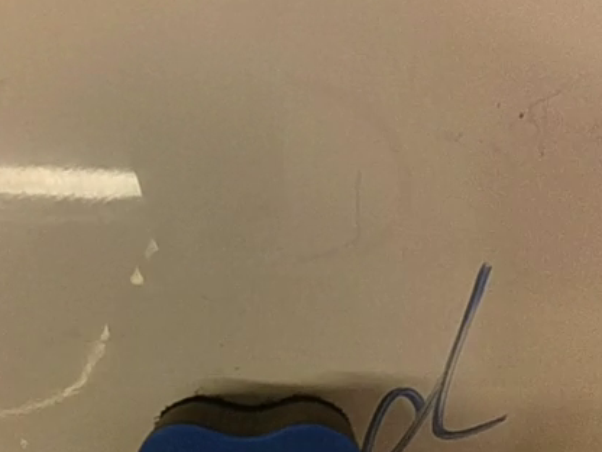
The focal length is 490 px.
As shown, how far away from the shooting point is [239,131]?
0.088 meters

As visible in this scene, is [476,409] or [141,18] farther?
[476,409]

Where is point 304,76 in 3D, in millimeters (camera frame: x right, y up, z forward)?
(1, 27, 87)

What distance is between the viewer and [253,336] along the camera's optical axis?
9.4 centimetres

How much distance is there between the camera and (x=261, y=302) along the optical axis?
0.306 ft

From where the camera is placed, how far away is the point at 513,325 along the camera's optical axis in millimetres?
100

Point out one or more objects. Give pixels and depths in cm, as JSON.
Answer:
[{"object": "whiteboard", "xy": [219, 141], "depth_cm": 8.8}, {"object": "writing", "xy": [437, 410], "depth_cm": 10.2}]

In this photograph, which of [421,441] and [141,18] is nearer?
[141,18]

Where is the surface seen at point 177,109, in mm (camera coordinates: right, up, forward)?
(-22, 21, 86)

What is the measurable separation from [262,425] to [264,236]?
0.111 ft

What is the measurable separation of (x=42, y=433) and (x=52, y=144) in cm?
6.3

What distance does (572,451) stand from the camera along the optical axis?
0.357 feet

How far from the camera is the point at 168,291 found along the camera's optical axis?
9.0 centimetres

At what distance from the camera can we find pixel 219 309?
0.303 feet

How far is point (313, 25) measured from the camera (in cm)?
8.5

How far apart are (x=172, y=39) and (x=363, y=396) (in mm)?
80

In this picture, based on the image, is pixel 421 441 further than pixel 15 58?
Yes
